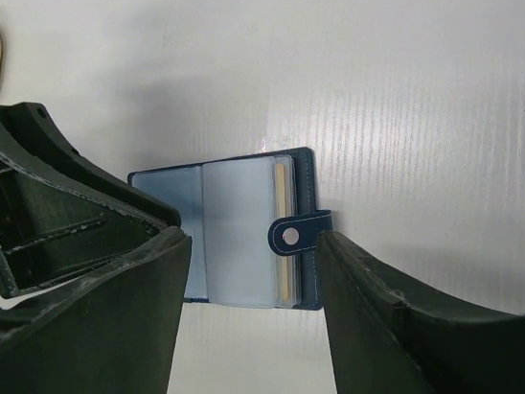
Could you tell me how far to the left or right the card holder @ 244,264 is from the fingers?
6 mm left.
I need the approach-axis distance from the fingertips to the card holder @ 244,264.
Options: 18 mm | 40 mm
40 mm
